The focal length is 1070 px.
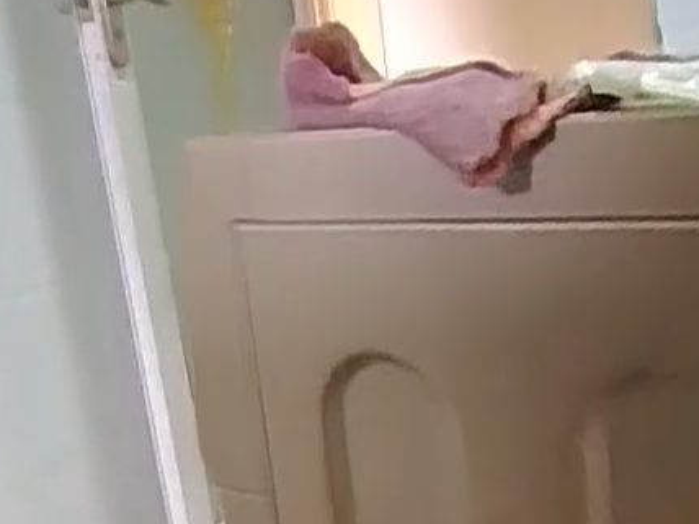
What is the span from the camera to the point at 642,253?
0.312 m

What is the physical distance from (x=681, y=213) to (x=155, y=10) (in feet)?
4.874

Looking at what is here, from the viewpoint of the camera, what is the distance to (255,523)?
46.8 cm

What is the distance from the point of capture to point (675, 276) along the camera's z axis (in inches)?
12.35

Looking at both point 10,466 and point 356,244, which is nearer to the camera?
point 356,244

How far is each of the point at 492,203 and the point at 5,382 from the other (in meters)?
1.431

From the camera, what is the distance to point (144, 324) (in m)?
2.110

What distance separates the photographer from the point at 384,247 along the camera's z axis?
14.59 inches

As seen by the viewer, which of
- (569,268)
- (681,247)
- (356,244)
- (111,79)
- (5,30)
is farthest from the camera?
(5,30)

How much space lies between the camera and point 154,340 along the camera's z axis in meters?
2.118

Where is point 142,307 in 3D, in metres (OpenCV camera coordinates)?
(-0.392, 0.087, 2.070)

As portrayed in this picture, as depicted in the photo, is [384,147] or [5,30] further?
[5,30]

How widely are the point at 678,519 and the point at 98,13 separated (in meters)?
1.352

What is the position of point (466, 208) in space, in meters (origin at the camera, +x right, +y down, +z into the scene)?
(0.036, -0.016, 0.326)

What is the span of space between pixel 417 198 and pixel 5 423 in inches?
57.41

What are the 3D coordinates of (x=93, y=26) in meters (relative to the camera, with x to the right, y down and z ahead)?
(-0.352, -0.325, 1.515)

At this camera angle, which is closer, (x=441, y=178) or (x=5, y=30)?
(x=441, y=178)

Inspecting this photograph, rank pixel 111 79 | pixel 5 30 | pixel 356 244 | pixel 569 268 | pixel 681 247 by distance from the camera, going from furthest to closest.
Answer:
1. pixel 5 30
2. pixel 111 79
3. pixel 356 244
4. pixel 569 268
5. pixel 681 247

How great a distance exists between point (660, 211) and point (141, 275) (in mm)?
1801

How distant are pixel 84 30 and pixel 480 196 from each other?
1.293 m

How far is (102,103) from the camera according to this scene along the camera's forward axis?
5.402 ft

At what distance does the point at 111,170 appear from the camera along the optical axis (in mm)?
1823

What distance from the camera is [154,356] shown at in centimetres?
220.9
